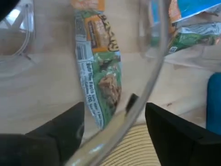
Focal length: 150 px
jaw tip to the green-and-orange granola bar located at x=100, y=78 distance	33 mm
